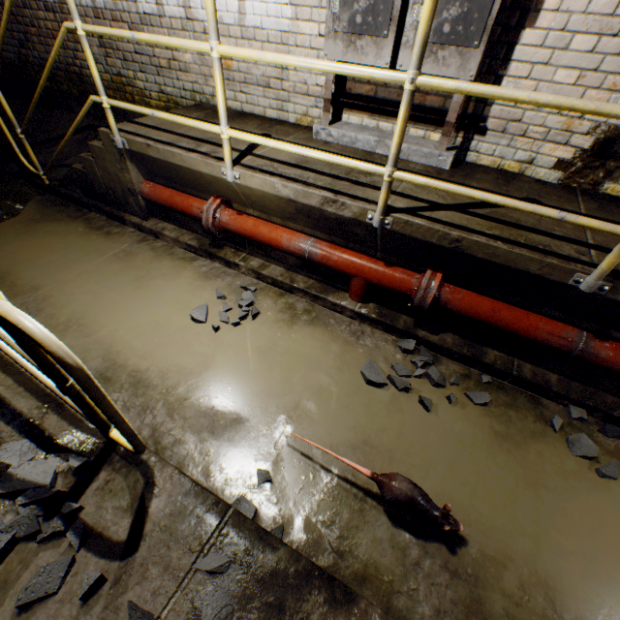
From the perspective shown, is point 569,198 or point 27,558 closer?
point 27,558

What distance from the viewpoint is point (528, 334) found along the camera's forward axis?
211cm

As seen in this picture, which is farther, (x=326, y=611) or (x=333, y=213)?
(x=333, y=213)

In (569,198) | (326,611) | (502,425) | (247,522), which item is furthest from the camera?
(569,198)

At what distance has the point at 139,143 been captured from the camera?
276cm

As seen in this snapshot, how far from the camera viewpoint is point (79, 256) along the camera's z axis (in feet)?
10.2

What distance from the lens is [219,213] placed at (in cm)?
284

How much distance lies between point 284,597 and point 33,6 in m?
6.91

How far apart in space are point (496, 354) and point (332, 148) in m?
2.27

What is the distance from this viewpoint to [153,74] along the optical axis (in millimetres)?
3865

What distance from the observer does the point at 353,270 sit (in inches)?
97.9

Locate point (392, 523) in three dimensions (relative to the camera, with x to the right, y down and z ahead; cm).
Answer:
(45, 115, 167)

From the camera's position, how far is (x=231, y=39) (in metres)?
3.18

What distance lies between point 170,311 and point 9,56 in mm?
5840

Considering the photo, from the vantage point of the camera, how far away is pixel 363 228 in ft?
7.43

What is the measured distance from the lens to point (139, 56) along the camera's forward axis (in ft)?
12.5

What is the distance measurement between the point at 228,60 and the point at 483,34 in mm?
2529

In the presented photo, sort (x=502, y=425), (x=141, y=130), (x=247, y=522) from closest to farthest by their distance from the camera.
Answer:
(x=247, y=522)
(x=502, y=425)
(x=141, y=130)

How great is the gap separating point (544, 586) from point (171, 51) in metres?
5.52

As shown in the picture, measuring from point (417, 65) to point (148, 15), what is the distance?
12.0 ft

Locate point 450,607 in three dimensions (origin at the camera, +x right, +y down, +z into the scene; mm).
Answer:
(657, 1389, 1445)

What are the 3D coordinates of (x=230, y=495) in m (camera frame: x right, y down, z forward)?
(-0.44, 1.03, 1.71)

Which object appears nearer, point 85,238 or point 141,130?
point 141,130
